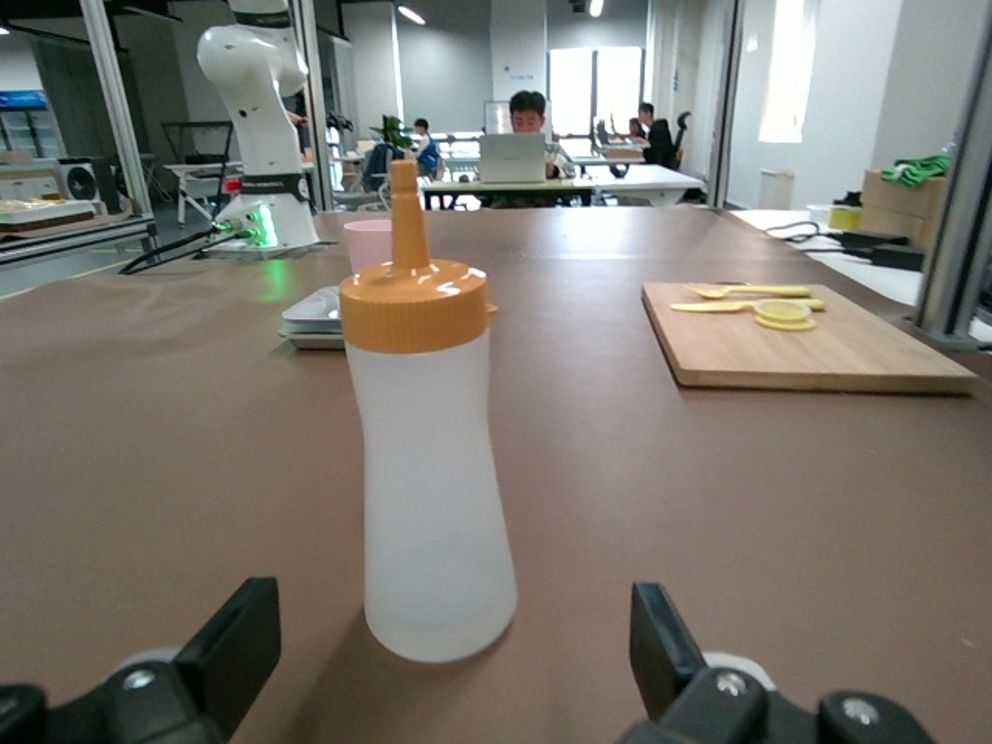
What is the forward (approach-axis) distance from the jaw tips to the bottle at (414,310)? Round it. 4 cm or so.
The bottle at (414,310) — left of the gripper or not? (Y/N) Y
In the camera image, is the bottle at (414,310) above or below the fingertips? In the camera image, the bottle at (414,310) is above the fingertips.
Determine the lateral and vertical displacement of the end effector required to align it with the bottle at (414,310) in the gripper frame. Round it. Move the gripper 2 cm left and 8 cm up.
